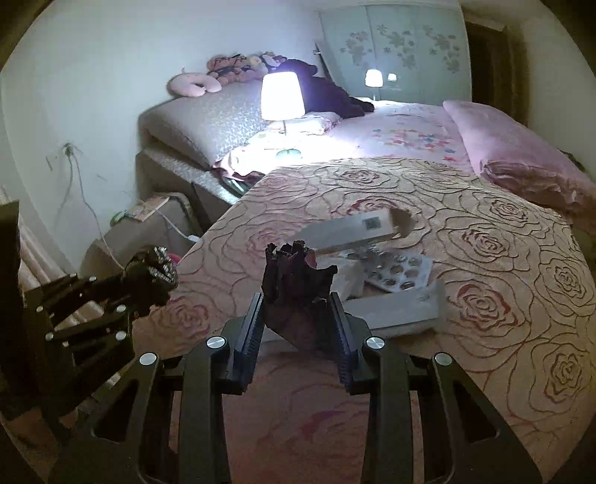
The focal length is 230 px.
- How far back from the lens is the boxes at (395, 313)? A rough figure will do. Say it as you would aloud.
- fifteen centimetres
- So how far away from us is the dark wrapper at (294, 283) in this picture? A rough figure will do. Say it as you would aloud.
- eleven centimetres
- Identify whichever of the surface at (113, 190) and the surface at (241, 417) lies farther from the camera.
- the surface at (113, 190)
